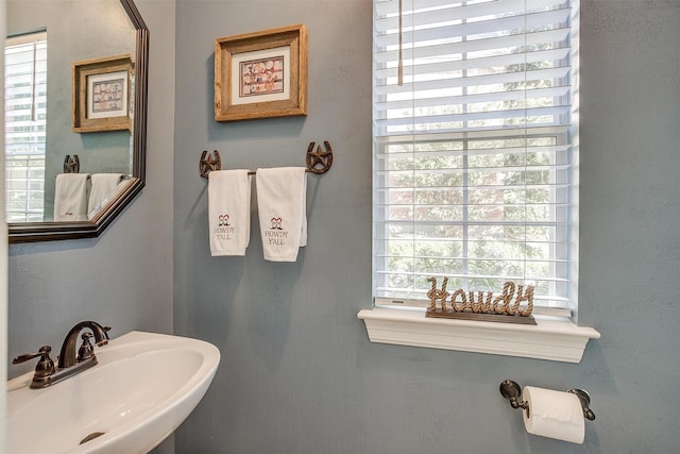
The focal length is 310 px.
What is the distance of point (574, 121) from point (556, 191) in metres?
0.22

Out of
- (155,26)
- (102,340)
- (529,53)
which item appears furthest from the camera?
(155,26)

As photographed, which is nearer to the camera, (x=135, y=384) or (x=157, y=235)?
(x=135, y=384)

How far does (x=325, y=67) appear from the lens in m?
1.13

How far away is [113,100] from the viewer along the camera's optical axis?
3.35 feet

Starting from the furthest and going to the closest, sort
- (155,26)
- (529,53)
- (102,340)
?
1. (155,26)
2. (529,53)
3. (102,340)

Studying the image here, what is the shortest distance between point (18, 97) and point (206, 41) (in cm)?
68

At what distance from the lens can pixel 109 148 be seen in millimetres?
1021

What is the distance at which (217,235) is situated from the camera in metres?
1.13

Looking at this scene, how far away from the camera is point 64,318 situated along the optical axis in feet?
2.98

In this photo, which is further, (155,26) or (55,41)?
(155,26)

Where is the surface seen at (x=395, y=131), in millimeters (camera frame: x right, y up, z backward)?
(203, 348, -1145)

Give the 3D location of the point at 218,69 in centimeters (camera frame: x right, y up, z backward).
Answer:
(-46, 60, -119)

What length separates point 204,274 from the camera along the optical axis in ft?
4.14

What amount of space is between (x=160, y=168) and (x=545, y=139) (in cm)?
139

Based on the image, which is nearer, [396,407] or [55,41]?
[55,41]

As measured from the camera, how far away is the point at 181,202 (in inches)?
50.6

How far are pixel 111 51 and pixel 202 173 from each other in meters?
0.47

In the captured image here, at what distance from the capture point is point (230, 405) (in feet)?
4.06

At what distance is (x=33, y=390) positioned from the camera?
729mm

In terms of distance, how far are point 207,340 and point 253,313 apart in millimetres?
236

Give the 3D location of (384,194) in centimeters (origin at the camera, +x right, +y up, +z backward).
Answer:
(16, 12, -116)

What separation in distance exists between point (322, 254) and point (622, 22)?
1.15 metres
